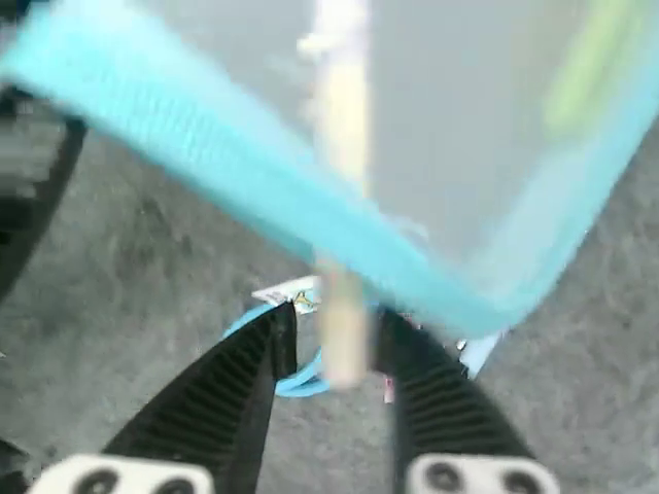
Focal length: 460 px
Order the point at <148, 330> and the point at <621, 103> by distance to the camera: which is closest?

point at <621, 103>

Judging from the image, how far is the point at <621, 103> from the point at <181, 315> in centimetres?

19.8

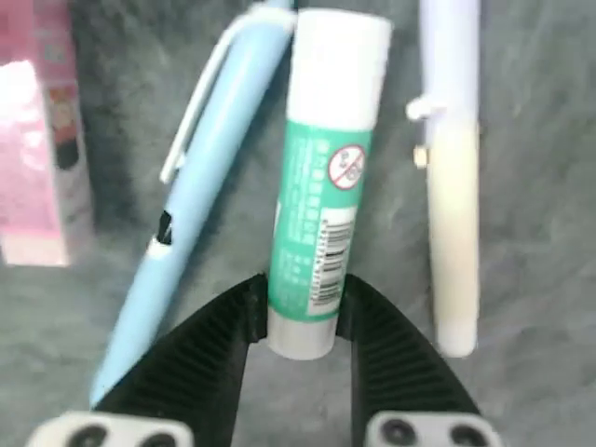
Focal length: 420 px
Order the point at <256, 264> and the glue stick at <326, 186> by distance to the camera: which is closest?

glue stick at <326, 186>

Judging from the image, how far is the blue pen at <205, 158> from the glue stick at <326, 186> in centimetres?

3.0

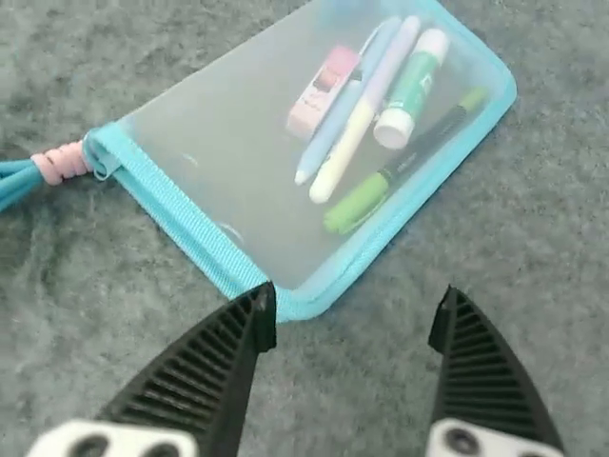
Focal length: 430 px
Order the stationery at <381, 106> and the pouch at <220, 182> by distance to the camera: which is closest?

pouch

Judging from the image, how far is the point at <168, 211> from the stationery at <381, 106> in centimetres?

14.0

